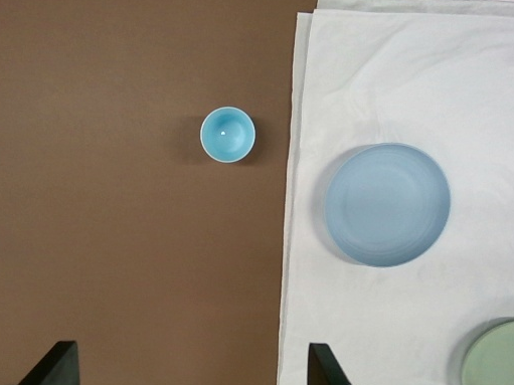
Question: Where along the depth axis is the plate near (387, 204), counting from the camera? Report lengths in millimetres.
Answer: 623 mm

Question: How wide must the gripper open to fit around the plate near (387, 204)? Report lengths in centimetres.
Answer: 19.7 cm

